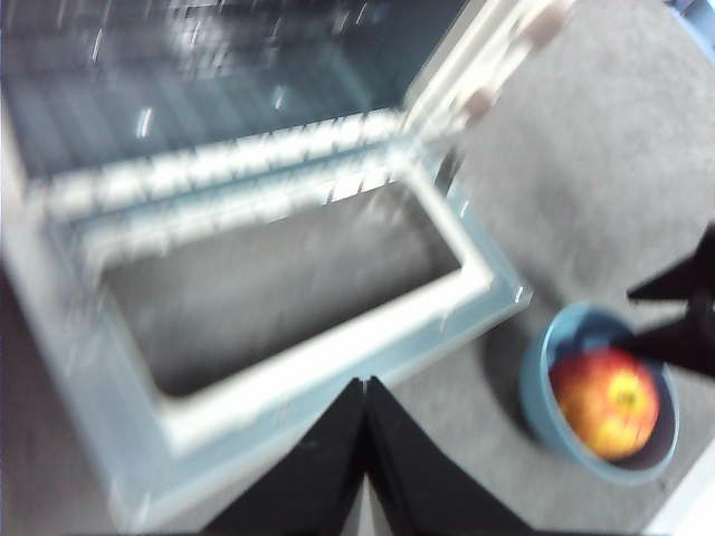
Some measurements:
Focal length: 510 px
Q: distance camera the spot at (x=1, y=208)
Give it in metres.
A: 0.24 metres or so.
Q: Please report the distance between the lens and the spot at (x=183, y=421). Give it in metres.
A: It's 0.26 metres away.
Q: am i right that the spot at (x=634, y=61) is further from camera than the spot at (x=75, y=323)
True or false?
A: true
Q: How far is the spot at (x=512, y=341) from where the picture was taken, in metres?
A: The depth is 0.42 metres.
